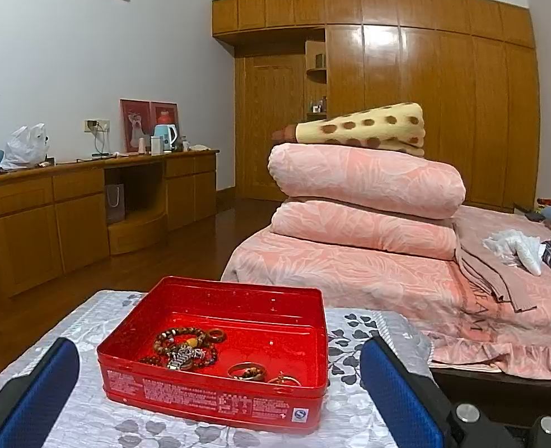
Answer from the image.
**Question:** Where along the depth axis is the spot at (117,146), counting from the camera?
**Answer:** Approx. 2.45 m.

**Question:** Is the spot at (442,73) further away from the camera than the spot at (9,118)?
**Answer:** Yes.

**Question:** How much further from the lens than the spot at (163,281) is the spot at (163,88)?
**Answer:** Approx. 2.38 m.

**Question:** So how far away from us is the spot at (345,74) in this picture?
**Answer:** Approx. 3.20 m.

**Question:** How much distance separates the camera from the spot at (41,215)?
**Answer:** Approx. 1.45 m.

